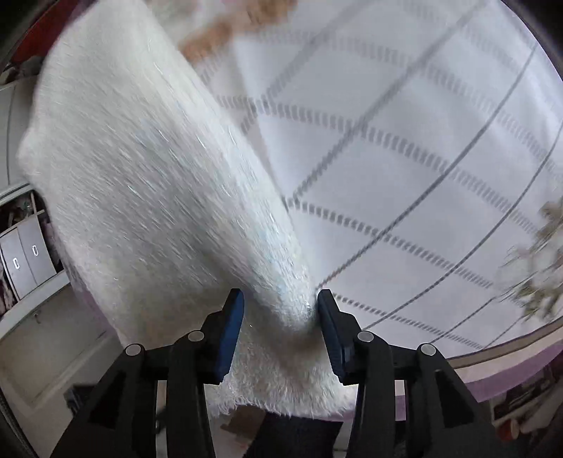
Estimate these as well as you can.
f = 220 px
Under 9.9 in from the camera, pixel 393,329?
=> yes
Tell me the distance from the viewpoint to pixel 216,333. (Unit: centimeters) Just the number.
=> 7.2
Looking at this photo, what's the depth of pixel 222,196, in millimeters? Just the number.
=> 88
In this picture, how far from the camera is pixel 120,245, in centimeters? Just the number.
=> 9.7
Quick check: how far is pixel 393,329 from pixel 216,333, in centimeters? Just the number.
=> 10.6
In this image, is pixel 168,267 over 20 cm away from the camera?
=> no
